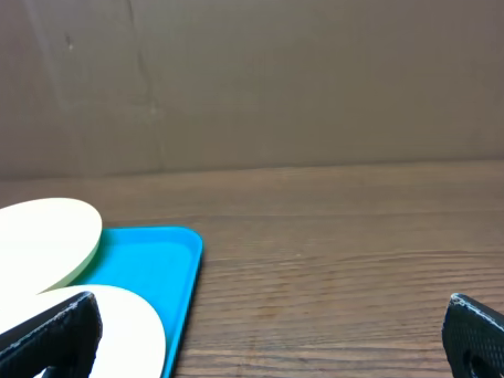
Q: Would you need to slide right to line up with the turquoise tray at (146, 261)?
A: No
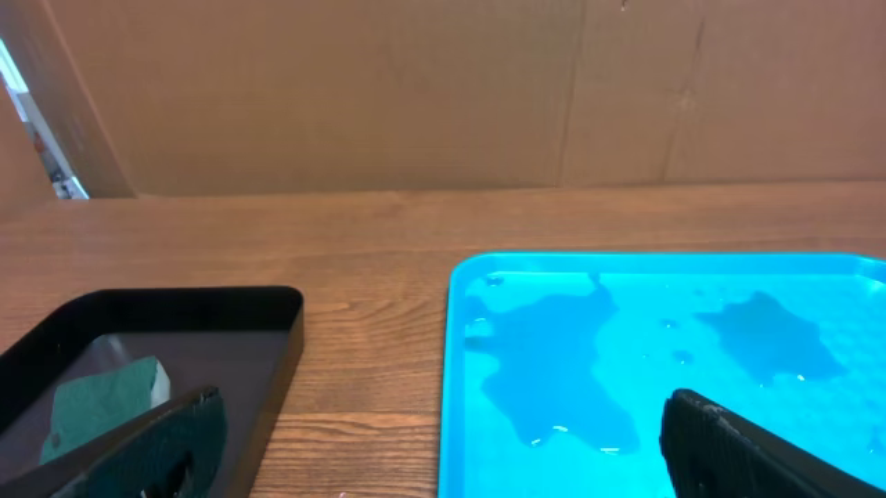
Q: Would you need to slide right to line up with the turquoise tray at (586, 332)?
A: Yes
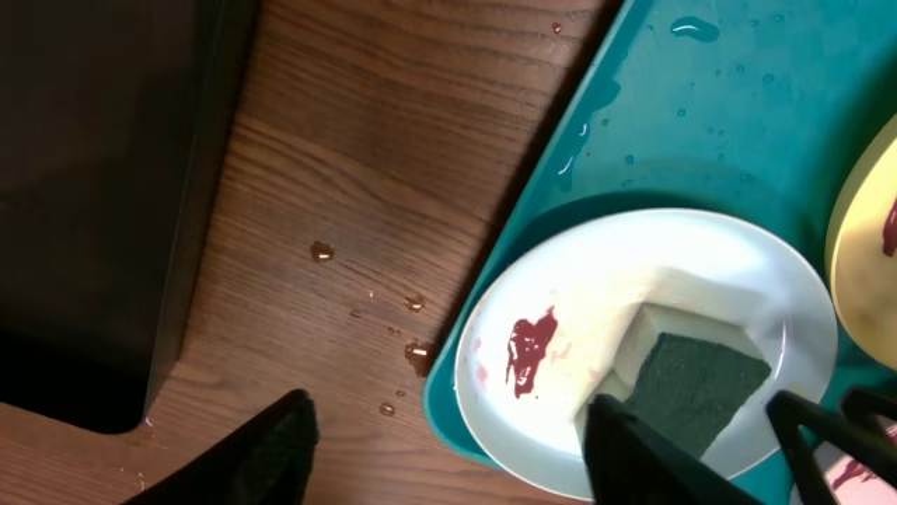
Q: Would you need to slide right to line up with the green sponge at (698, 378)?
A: Yes
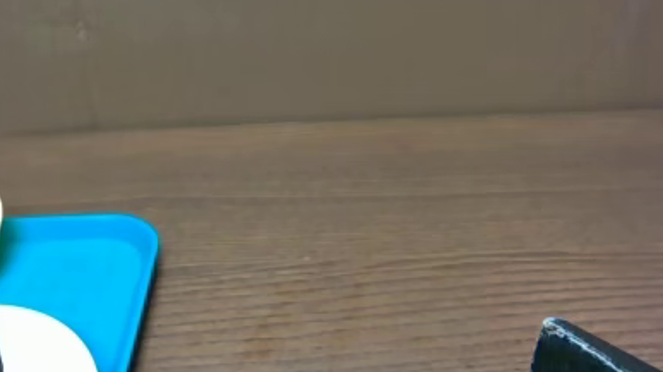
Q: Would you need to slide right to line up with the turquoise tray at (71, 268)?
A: No
